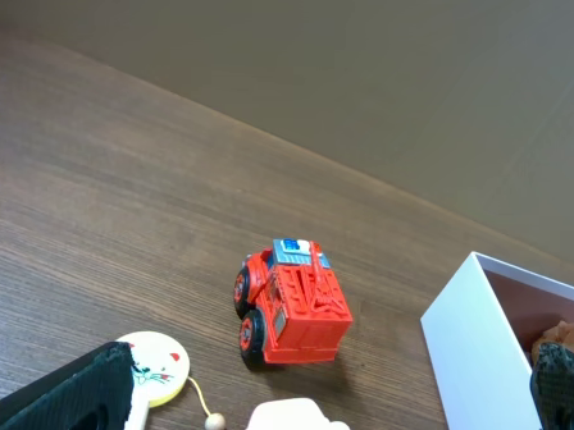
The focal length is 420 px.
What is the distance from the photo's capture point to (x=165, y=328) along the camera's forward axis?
29.5 centimetres

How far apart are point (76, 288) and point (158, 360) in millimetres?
82

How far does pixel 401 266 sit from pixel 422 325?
0.09 metres

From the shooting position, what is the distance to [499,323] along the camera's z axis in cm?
28.1

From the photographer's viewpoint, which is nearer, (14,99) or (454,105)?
(14,99)

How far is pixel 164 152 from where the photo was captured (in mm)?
479

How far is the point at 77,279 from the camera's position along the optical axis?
304 mm

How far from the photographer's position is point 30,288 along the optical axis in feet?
0.94

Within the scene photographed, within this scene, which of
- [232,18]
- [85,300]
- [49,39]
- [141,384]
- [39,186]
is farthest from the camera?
[49,39]

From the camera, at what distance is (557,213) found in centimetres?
60.1

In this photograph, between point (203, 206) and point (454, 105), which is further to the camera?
point (454, 105)

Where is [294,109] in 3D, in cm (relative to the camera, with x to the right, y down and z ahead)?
(1.2, -15.1, 59.8)

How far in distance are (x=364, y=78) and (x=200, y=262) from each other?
0.35 metres

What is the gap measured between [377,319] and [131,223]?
0.757ft

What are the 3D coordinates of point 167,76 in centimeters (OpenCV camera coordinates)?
(-16.7, -19.6, 60.9)

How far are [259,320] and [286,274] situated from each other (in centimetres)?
3.7

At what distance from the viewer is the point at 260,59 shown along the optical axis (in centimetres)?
57.0

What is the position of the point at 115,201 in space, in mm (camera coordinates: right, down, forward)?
(-149, -12, 385)

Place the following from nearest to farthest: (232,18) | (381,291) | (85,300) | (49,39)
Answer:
(85,300) < (381,291) < (232,18) < (49,39)

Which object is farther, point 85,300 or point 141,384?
point 85,300

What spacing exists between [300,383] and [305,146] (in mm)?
399

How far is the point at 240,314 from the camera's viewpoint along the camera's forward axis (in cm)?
32.2

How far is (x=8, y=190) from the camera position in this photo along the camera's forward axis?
0.35 metres
